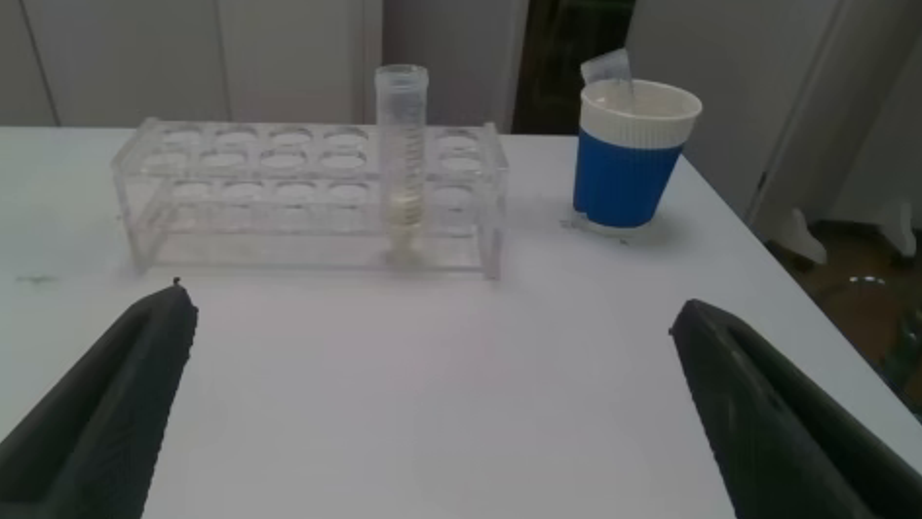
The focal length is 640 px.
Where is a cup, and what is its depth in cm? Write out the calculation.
Pixel: (640, 114)
Edges: (631, 230), (643, 81)
Apparent size = √((643 − 631)² + (230 − 81)²) = 149 px
Real size ≈ 10.3 cm
Depth = focal length × real size ÷ apparent size = 640 × 10.3 ÷ 149 = 44.2 cm
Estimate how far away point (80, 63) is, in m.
1.321
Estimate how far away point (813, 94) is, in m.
1.389
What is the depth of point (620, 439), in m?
0.309
